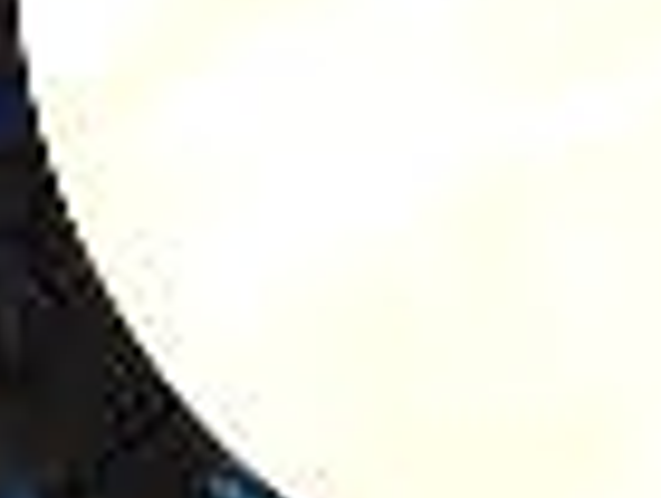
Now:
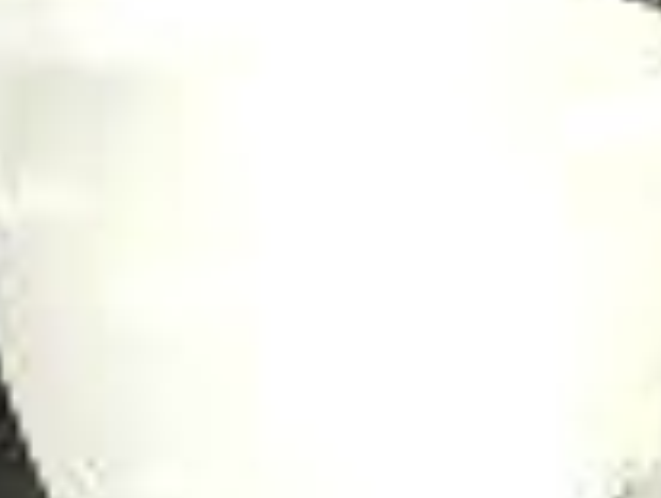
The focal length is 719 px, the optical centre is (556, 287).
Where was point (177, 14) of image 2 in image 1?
out of view
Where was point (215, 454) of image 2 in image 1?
[404, 147]
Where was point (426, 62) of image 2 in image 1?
out of view
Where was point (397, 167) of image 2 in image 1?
out of view
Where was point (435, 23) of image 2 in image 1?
out of view
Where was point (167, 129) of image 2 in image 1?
out of view
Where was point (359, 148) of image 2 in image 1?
out of view
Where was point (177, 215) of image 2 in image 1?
out of view
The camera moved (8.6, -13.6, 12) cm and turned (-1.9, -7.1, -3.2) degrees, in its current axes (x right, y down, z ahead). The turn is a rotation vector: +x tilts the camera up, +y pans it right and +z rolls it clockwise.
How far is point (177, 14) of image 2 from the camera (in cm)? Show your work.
Same point in image 1: out of view, so can't triangulate
Estimated depth ≈ 19.5 cm
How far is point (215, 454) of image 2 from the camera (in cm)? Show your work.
Same point in image 1: (404, 147)
Lens distortion: too large to triangulate
Estimated depth ≈ 22.1 cm
